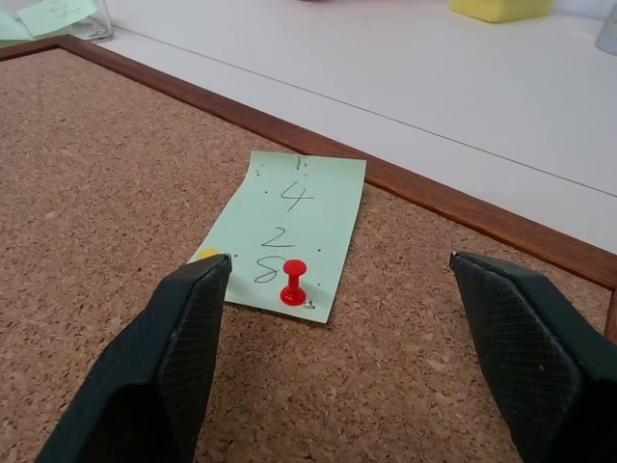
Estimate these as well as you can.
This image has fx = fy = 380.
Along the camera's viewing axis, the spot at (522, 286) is 7.6 centimetres out.
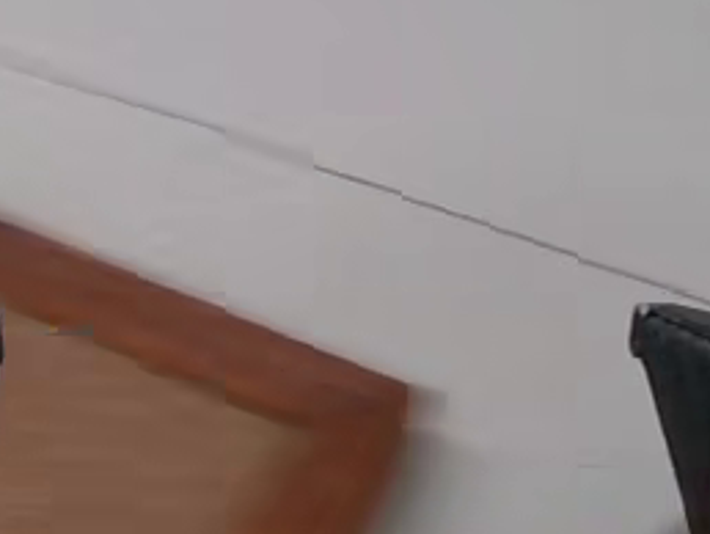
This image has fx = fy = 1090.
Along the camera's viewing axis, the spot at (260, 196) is 24.8 centimetres out.
